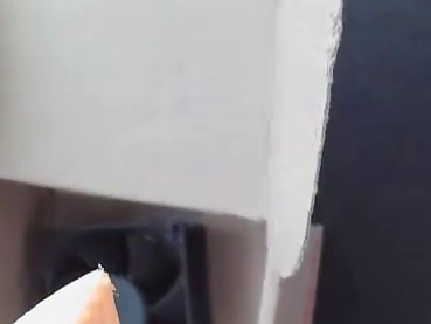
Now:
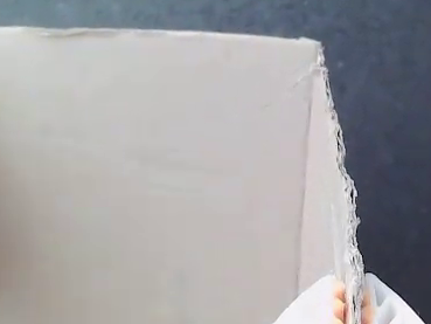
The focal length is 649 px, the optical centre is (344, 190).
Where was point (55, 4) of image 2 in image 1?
out of view
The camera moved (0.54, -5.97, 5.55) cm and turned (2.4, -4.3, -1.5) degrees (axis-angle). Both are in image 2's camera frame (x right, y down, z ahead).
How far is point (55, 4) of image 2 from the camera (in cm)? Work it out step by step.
Match in image 1: out of view, so can't triangulate
Depth by eye: about 34.7 cm
